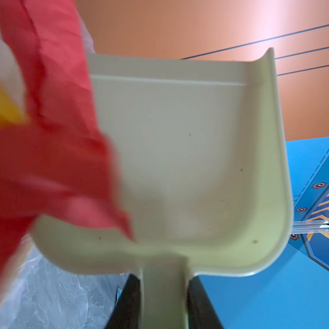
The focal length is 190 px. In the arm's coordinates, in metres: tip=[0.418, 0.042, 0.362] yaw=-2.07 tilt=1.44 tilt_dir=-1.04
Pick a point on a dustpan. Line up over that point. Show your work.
Dustpan: pixel (192, 153)
Where the gripper would land: (21, 279)
Error right in the image ≈ -0.012 m, ignoring height (the point only appears right of the landing spot because of the viewpoint)
Error up in the image ≈ 0.057 m
Image right, in the arm's axes = (cos(yaw), sin(yaw)) = (cos(-2.07), sin(-2.07)) = (-0.479, -0.878)
Image up, in the arm's axes = (-sin(yaw), cos(yaw)) = (0.878, -0.479)
Move = error right · image right + error up · image up = -0.012 · (-0.479, -0.878) + 0.057 · (0.878, -0.479) = (0.056, -0.017) m
New position = tip + move = (0.418, 0.042) + (0.056, -0.017) = (0.474, 0.025) m
Distance to move = √(0.056² + (-0.017)²) = 0.059 m
Lined up before the move (within 0.02 m)? 0.059 ≥ 0.02, so no
